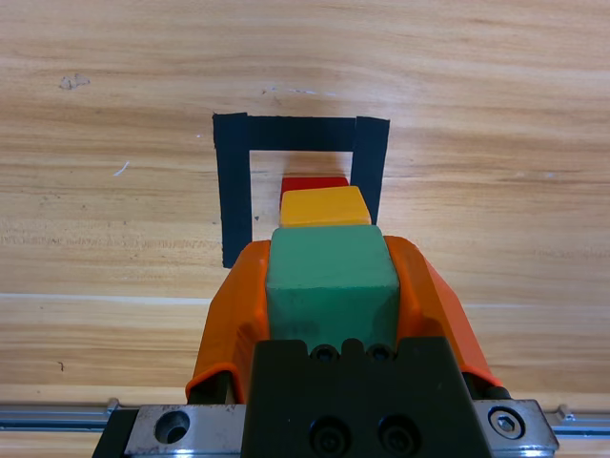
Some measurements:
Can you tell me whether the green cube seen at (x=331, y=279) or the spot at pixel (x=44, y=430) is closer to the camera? The green cube seen at (x=331, y=279).
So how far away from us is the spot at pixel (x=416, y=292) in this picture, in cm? About 10.7cm.
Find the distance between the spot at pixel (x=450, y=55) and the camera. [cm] About 20.3cm.
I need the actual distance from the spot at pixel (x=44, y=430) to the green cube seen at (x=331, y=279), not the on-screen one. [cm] About 33.7cm.
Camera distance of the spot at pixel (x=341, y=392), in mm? About 70mm.
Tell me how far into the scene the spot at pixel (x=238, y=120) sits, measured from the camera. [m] About 0.218m.
